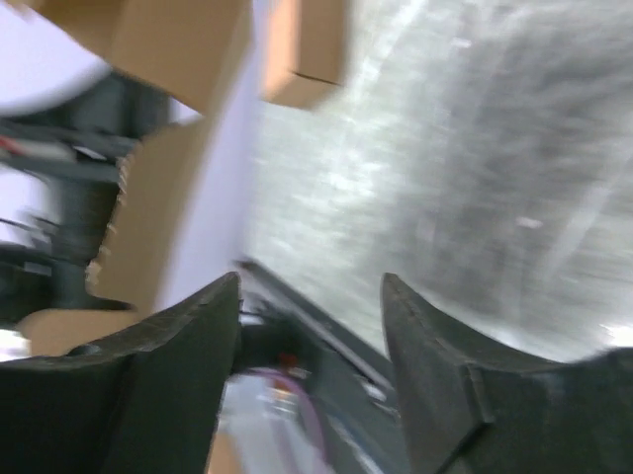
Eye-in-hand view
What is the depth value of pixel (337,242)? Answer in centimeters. 43.6 cm
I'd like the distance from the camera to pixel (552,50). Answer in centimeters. 21.8 cm
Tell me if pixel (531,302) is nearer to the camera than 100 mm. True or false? false
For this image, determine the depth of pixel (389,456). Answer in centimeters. 32.7 cm
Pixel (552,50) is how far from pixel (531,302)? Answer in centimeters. 14.4 cm
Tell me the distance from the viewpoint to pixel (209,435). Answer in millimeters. 109 mm
